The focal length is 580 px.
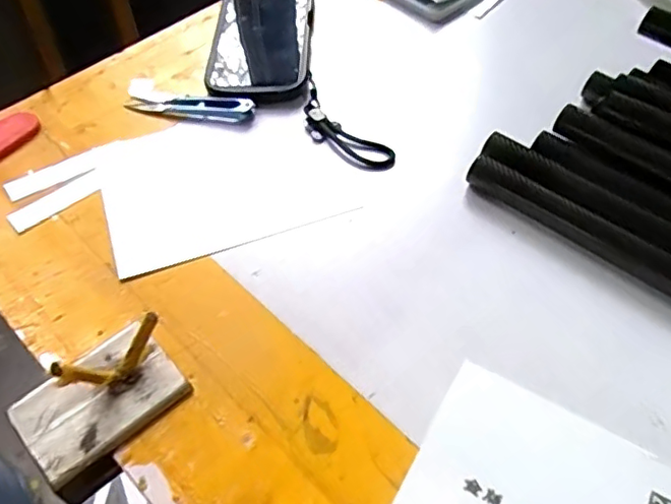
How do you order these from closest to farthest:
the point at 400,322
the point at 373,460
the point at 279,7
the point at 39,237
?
the point at 373,460, the point at 400,322, the point at 39,237, the point at 279,7

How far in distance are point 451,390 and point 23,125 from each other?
14.33 inches

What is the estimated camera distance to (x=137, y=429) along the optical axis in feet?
1.00

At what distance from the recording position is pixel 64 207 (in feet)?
1.31

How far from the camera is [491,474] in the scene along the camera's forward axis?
29.4cm

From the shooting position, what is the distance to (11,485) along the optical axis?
0.91 m

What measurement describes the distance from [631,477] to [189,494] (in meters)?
0.22

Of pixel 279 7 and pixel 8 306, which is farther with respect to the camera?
pixel 279 7

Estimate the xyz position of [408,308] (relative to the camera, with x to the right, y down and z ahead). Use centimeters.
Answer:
(4.4, 3.4, 35.2)

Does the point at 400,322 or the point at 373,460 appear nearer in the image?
the point at 373,460

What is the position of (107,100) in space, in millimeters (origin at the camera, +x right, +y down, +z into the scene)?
(-181, -120, 461)

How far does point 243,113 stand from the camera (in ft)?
1.46

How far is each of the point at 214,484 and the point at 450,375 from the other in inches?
5.42

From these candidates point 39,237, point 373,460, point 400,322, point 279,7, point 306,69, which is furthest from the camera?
point 279,7

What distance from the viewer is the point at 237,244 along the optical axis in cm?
38.1

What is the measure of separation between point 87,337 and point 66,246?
2.88 inches

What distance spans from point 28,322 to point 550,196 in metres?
0.34

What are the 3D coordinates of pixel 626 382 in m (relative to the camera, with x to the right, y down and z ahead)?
(0.161, 0.072, 0.323)

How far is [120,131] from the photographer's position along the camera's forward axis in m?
0.44

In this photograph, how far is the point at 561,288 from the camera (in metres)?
0.36

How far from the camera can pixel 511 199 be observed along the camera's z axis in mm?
402

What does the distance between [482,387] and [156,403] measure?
17.7cm

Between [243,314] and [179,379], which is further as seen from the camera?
[243,314]
